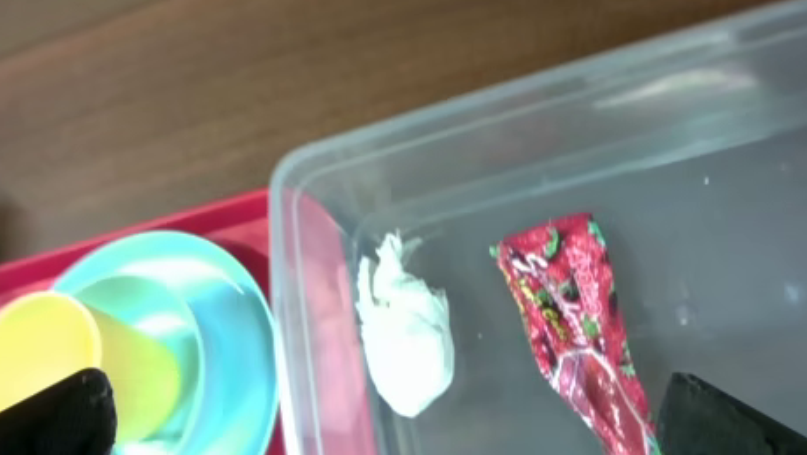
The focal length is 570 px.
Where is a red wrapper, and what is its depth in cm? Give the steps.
Position in the image: (588, 350)
Edge pixels: (550, 384), (629, 354)
Size in pixels = sqrt((629 - 550)^2 + (384 - 354)^2) = 85 px
True size: about 4.0 cm
Distance = focal length * true size / size in pixels = 570 * 4.0 / 85 = 26.8 cm
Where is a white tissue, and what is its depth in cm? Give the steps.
Position in the image: (406, 336)
Edge pixels: (388, 233), (421, 411)
Size in pixels = sqrt((421 - 388)^2 + (411 - 233)^2) = 181 px
True size: about 9.1 cm
Distance = focal length * true size / size in pixels = 570 * 9.1 / 181 = 28.7 cm
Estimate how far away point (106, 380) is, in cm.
9.3
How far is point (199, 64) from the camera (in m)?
0.44
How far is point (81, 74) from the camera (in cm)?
46.8
